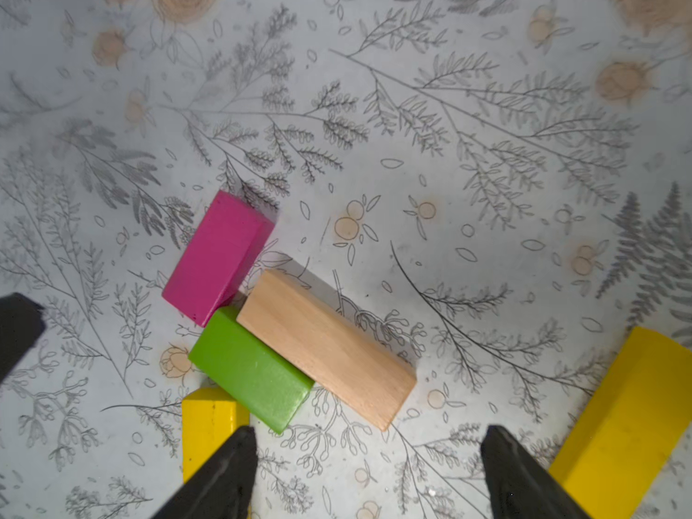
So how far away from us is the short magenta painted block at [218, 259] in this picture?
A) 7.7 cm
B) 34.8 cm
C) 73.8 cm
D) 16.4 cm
D) 16.4 cm
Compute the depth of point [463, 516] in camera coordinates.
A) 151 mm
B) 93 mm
A) 151 mm
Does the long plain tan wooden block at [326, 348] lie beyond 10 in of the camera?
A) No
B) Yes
A) No
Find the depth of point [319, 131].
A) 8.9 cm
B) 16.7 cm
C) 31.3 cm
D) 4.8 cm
B) 16.7 cm
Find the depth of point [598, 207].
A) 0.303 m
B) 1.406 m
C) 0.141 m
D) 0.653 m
C) 0.141 m
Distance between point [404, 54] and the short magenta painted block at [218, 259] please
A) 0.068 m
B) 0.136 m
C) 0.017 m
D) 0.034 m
B) 0.136 m
